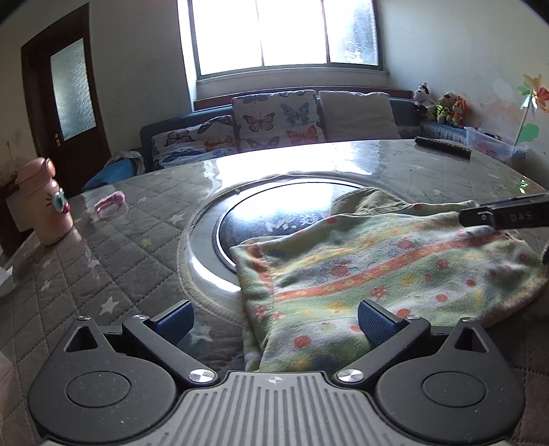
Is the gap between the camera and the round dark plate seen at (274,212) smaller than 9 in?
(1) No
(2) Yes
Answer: 1
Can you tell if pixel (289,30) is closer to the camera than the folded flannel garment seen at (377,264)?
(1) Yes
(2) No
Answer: 2
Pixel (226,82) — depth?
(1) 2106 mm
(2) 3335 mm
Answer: 1
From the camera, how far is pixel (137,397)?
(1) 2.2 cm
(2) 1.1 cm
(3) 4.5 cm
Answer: 3
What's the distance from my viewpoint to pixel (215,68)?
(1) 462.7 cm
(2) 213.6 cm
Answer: 2
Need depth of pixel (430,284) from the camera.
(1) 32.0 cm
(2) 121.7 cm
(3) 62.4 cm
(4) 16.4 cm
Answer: 4
